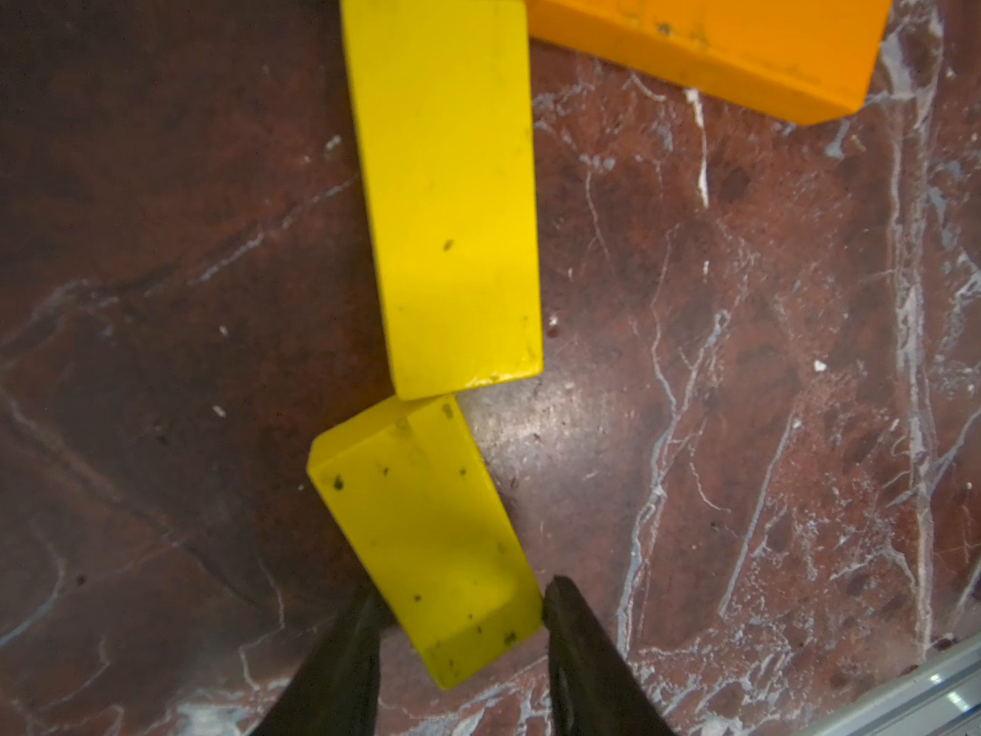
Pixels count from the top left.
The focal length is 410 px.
Query: How far is the flat yellow stem-end block at x=426, y=542 from me, looking through this camera (centimetres)? Leave out the unit.
Result: 8.3
Query: Jaw opening for the flat yellow stem-end block at x=426, y=542 (centimetres)? Leave out the unit.
Result: 2.9
Query: how long is the thing, the flat yellow stem-end block at x=426, y=542
Answer in centimetres. Leave out the unit.
Result: 6.2
